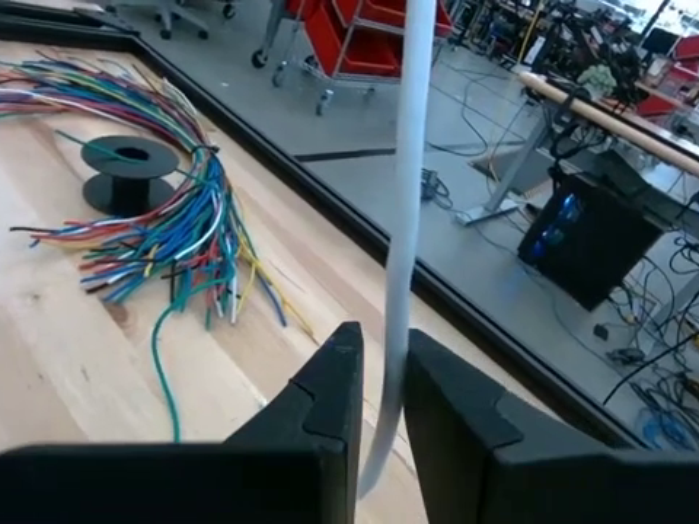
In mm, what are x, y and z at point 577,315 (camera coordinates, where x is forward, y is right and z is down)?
(2122, 1020, 238)

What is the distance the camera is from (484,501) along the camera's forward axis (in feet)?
0.199

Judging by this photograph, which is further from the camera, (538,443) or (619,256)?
(619,256)

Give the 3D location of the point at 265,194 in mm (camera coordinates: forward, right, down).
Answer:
(446, -80, -64)

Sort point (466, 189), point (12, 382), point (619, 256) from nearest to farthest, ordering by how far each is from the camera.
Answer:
point (12, 382) → point (619, 256) → point (466, 189)

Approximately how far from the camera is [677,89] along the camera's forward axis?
1971 millimetres

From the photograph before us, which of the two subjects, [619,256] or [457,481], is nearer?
[457,481]

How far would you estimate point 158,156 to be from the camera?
35.6cm

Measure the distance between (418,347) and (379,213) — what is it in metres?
2.140

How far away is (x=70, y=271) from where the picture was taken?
0.284 meters

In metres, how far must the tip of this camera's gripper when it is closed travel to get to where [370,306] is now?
0.262

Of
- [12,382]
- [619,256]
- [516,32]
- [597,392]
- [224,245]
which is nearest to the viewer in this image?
[12,382]

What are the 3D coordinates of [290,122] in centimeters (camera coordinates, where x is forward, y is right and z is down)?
(270.2, -34.2, -80.0)

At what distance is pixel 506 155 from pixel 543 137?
1.107 metres

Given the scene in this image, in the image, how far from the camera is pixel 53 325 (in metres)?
0.251

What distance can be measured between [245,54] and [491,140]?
2.023 meters

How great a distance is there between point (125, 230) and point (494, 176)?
3166 millimetres

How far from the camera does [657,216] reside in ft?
6.650

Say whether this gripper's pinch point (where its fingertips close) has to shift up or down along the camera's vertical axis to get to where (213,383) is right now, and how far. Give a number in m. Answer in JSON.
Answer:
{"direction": "down", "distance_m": 0.049}

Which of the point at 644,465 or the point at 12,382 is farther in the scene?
the point at 12,382

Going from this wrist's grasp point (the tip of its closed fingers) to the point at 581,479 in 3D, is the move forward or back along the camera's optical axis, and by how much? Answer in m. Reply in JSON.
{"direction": "back", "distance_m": 0.068}

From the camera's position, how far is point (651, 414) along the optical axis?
171.3 centimetres

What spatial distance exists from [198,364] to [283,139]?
2.347 meters

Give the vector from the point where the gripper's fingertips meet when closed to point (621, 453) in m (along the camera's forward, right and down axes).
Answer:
(-0.072, 0.013, -0.004)

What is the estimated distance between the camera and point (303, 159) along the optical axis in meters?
2.387

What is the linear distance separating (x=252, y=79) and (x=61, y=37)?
271.1 centimetres

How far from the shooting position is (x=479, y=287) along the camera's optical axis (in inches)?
79.15
